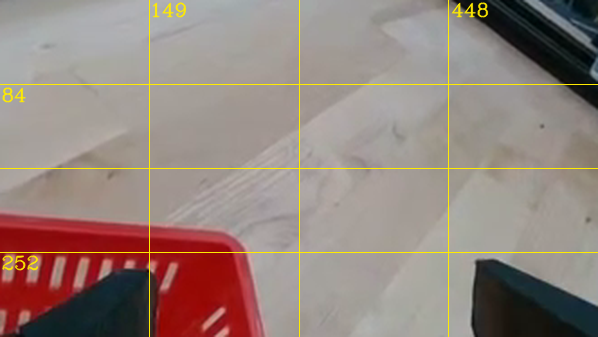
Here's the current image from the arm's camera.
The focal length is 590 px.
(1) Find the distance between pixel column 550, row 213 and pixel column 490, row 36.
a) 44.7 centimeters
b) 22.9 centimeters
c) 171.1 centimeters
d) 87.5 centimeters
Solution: b
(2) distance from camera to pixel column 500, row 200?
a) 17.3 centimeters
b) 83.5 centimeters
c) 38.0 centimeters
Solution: c
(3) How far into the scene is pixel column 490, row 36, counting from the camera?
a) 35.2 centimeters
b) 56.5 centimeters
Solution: b
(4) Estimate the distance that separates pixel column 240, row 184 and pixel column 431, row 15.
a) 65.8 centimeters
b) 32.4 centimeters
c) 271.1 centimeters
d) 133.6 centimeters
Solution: b
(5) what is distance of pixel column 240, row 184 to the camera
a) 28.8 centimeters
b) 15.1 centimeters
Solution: a
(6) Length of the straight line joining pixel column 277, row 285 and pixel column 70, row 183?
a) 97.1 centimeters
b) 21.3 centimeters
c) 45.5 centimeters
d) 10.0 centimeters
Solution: d
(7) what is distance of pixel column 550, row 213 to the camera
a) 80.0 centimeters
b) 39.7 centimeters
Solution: b
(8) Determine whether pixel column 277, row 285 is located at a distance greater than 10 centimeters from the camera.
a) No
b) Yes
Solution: b
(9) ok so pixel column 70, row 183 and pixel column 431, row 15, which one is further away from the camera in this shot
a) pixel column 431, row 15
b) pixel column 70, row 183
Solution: a
